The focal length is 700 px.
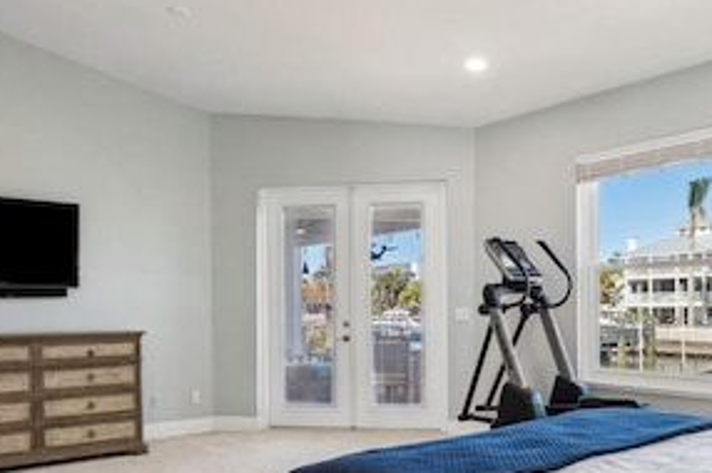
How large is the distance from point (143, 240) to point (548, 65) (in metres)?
3.30

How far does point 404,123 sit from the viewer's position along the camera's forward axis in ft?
19.9

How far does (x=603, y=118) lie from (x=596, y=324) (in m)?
1.47

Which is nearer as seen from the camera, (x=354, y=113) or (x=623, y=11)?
(x=623, y=11)

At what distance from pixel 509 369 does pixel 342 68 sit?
2388mm

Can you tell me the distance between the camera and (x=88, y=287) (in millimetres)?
5239

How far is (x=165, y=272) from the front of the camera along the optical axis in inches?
226

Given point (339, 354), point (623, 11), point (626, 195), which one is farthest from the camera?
point (339, 354)

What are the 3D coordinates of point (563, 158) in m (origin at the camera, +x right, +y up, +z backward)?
(1.54, 0.55, -5.33)

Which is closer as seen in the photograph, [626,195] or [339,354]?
[626,195]

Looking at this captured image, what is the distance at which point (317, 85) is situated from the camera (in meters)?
5.32

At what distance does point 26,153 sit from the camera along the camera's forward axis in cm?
506

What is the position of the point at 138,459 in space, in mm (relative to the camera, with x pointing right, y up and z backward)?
(-1512, -1553, -4654)

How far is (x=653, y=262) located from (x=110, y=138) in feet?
13.5

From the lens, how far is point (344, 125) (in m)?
6.11

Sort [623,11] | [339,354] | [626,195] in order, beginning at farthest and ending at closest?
1. [339,354]
2. [626,195]
3. [623,11]

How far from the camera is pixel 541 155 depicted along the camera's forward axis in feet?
18.0

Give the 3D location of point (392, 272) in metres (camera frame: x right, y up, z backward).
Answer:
(0.31, -0.34, -6.03)

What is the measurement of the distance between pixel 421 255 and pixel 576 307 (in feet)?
4.55

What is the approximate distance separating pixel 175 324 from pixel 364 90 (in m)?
2.43

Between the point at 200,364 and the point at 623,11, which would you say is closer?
the point at 623,11

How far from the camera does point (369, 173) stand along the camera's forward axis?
6.04 m

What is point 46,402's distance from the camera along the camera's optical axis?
4.42 meters
